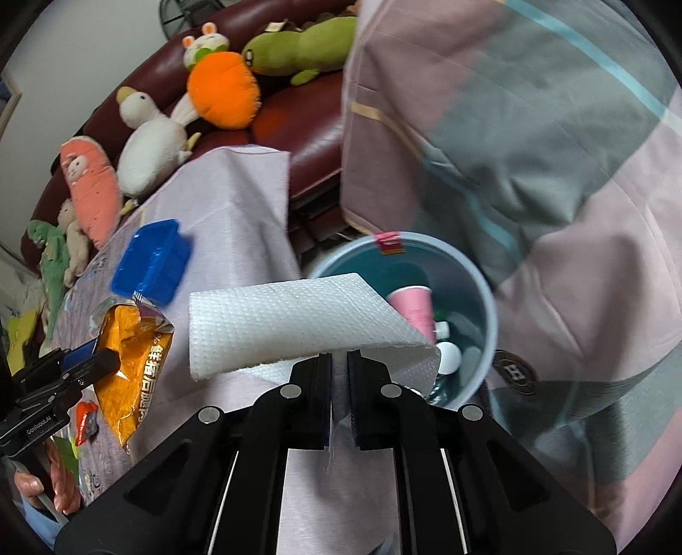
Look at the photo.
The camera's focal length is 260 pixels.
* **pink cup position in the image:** column 411, row 308
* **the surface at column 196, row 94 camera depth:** 62.7 centimetres.
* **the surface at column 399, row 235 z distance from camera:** 31.1 centimetres.
